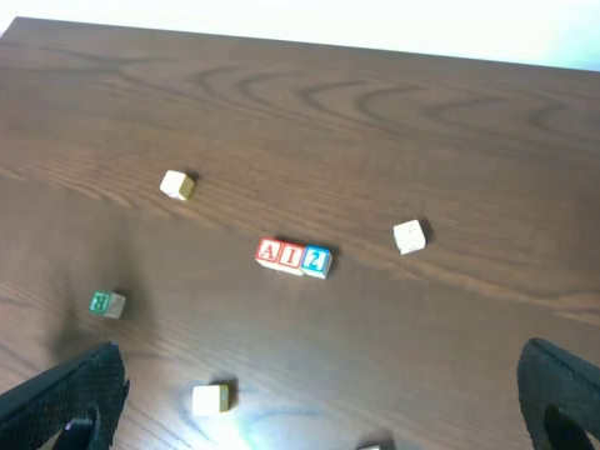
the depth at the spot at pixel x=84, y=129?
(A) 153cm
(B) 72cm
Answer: (B) 72cm
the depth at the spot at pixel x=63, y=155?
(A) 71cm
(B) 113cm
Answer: (A) 71cm
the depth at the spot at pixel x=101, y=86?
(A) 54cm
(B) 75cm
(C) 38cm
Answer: (B) 75cm
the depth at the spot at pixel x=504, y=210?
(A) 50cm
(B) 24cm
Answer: (A) 50cm
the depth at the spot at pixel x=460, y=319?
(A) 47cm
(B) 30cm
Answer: (A) 47cm
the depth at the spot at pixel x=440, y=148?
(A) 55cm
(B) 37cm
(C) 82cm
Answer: (A) 55cm
